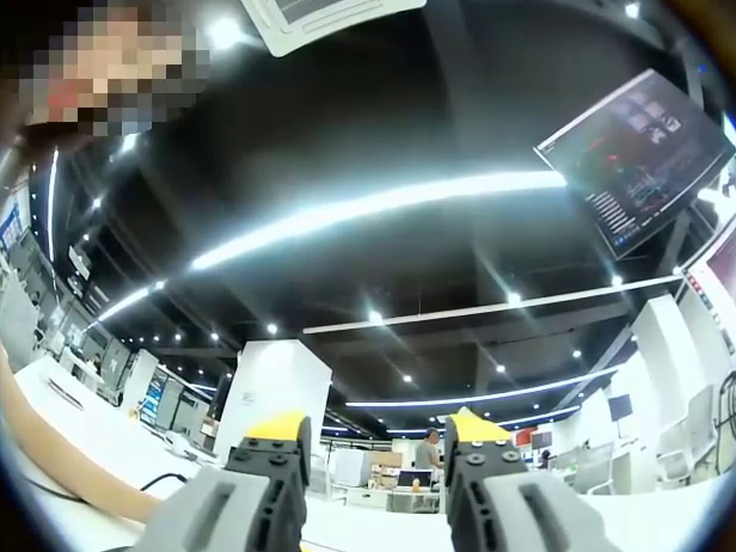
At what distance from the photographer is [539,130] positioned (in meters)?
1.423

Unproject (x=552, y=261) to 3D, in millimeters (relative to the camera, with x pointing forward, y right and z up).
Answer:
(2278, 2060, 211)

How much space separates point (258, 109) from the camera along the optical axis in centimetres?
158.9

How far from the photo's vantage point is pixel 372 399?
4896mm

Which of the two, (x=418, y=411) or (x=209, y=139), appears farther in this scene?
(x=418, y=411)

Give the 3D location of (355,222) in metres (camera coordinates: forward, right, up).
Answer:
(2.356, -0.119, 0.504)

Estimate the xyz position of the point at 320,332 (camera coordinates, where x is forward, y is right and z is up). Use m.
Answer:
(3.531, -0.683, -0.812)

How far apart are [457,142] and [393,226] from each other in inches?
38.56

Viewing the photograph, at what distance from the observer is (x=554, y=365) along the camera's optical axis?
11.607 feet

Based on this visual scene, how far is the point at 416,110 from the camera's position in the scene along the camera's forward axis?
155.8 centimetres

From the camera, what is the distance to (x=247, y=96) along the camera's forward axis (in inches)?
58.76

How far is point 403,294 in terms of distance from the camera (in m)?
2.935

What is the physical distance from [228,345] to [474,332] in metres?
3.906

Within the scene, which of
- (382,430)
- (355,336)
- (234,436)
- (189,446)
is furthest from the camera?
(382,430)

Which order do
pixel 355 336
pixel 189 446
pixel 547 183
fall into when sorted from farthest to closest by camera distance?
1. pixel 355 336
2. pixel 547 183
3. pixel 189 446

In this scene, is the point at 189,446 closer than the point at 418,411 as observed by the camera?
Yes

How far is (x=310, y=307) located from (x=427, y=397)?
3.199 metres

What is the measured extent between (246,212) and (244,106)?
1091mm

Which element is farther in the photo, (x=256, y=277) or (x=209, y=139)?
(x=256, y=277)

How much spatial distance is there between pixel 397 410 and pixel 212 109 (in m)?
5.709

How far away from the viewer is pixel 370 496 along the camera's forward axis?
157.4cm

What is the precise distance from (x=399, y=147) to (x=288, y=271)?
1864 millimetres

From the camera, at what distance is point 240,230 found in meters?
2.479
